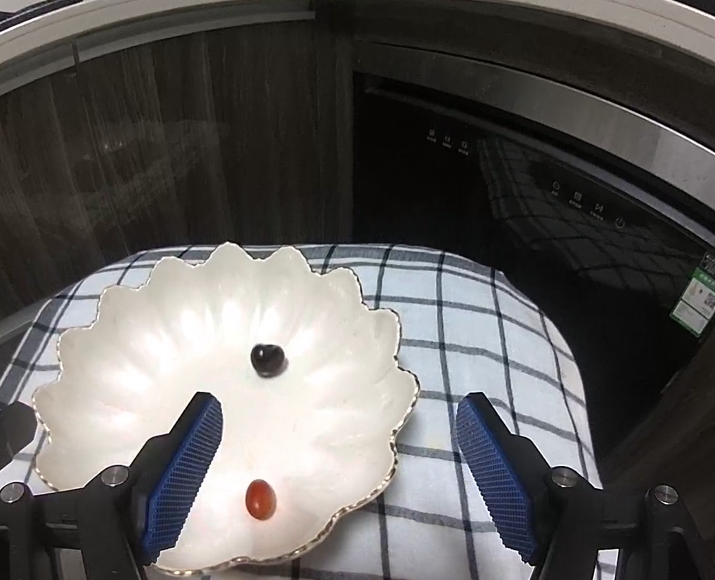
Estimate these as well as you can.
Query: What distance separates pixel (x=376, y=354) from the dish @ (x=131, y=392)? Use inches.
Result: About 8.5 inches apart.
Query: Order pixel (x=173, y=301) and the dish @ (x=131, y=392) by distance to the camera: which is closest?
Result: The dish @ (x=131, y=392) is nearer the lens.
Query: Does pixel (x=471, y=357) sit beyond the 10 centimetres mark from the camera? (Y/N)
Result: Y
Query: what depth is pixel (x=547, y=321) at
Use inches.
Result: Maybe 14.9 inches.
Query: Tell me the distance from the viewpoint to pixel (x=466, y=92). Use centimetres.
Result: Roughly 42.1 centimetres from the viewpoint.
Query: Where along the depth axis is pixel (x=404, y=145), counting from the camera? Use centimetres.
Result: The camera is 55.0 centimetres from pixel (x=404, y=145).
